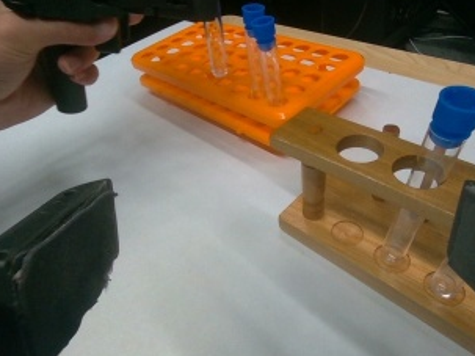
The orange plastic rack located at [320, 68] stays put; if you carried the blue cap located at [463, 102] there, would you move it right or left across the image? left
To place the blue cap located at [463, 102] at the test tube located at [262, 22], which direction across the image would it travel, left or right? left
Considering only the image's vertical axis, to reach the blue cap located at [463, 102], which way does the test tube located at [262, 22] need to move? down
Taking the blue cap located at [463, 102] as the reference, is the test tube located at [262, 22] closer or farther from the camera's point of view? farther
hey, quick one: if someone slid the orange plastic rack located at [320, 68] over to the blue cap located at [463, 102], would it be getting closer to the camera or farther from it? closer
